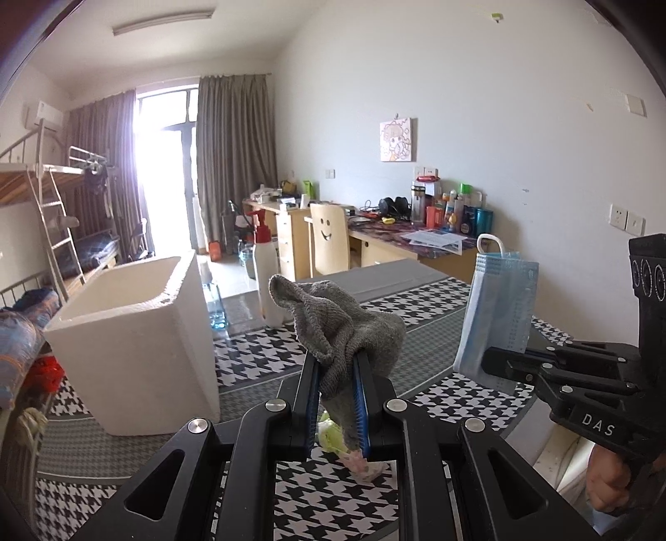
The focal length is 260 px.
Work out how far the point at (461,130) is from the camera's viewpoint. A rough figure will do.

approx. 1050 millimeters

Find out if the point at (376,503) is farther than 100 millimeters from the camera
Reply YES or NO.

YES

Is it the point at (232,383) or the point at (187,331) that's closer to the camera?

the point at (187,331)

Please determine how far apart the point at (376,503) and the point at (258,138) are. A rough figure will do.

approx. 4065 millimeters

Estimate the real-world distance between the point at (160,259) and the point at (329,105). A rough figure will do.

approx. 2401 millimeters

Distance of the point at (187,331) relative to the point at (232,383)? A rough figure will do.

approx. 143 millimeters

